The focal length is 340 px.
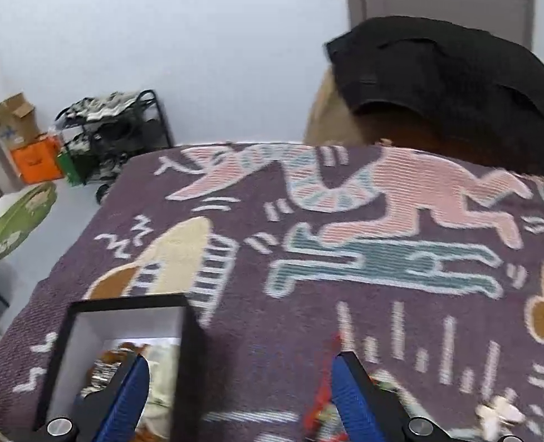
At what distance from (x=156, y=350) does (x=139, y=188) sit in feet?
0.911

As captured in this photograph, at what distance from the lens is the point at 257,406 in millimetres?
219

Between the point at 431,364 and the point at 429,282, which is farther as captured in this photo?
the point at 429,282

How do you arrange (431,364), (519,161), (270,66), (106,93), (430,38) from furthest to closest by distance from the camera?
(106,93) > (270,66) > (430,38) > (519,161) > (431,364)

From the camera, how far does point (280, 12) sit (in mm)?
1368

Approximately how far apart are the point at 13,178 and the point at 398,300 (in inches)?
111.35

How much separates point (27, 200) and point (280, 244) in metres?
2.434

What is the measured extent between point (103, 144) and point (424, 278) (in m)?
1.884

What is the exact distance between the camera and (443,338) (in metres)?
0.243

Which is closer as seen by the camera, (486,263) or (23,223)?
(486,263)

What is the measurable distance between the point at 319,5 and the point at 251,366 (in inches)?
60.68

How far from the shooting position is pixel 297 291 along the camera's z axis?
11.63 inches

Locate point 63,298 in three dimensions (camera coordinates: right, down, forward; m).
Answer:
(-0.218, 0.076, 0.305)

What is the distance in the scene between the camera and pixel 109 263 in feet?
1.131

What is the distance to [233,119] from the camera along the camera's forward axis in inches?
70.91

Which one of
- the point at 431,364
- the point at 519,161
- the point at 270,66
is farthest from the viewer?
the point at 270,66

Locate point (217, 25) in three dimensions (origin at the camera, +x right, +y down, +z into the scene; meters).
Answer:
(-0.235, -0.955, 1.451)

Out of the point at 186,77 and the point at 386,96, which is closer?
the point at 386,96

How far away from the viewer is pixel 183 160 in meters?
0.464

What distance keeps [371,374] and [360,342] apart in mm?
29

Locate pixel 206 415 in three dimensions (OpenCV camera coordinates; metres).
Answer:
(-0.045, 0.139, 0.215)

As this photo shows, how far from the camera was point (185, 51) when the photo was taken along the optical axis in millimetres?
1563

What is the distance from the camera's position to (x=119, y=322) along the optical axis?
247 millimetres
